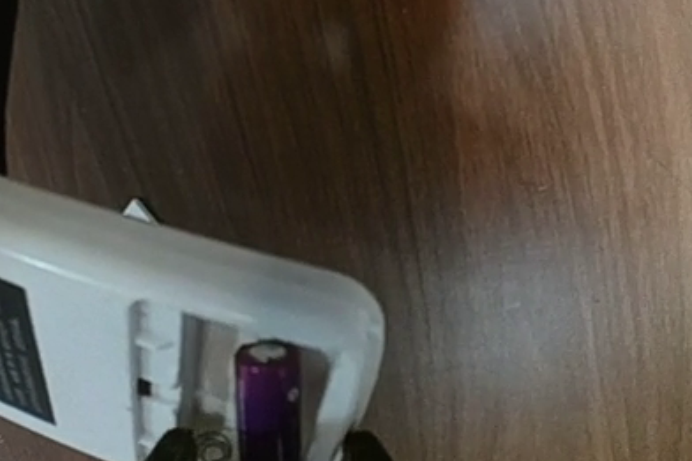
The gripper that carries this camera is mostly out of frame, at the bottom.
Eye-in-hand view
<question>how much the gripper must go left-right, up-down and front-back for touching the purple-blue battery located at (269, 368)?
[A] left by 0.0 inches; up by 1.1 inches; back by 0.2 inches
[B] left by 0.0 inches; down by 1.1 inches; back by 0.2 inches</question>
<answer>[A]</answer>
